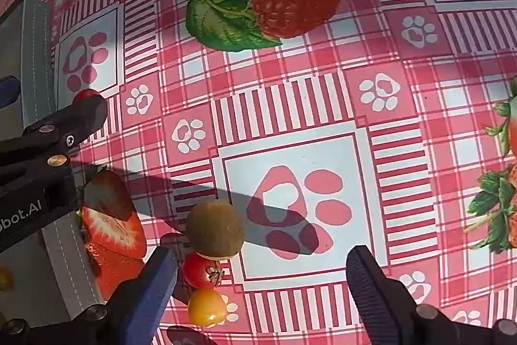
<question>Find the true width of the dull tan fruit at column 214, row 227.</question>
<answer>26 mm</answer>
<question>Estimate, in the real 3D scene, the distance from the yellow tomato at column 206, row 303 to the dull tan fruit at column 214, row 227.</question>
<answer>42 mm</answer>
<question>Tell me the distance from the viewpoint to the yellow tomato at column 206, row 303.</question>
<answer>140 mm</answer>
